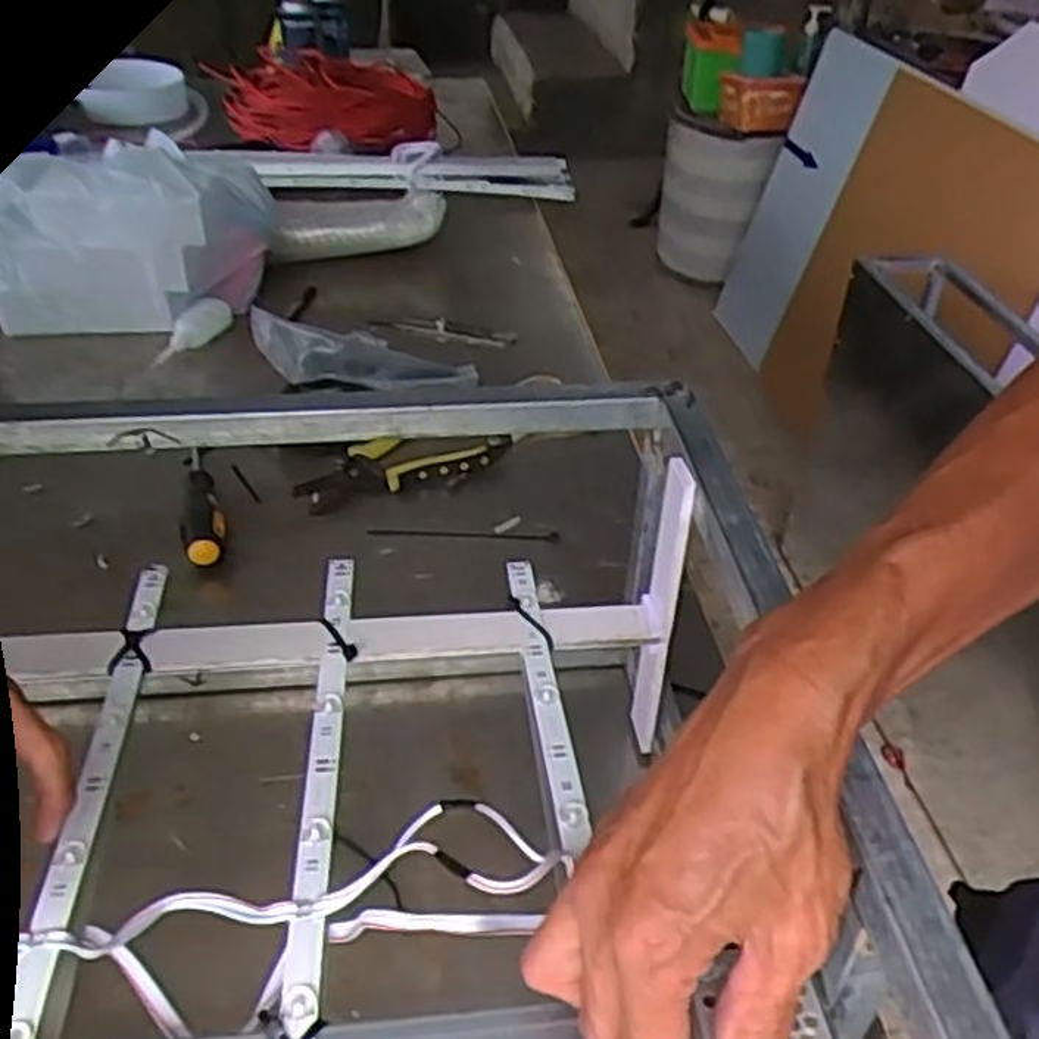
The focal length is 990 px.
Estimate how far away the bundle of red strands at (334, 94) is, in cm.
138.8
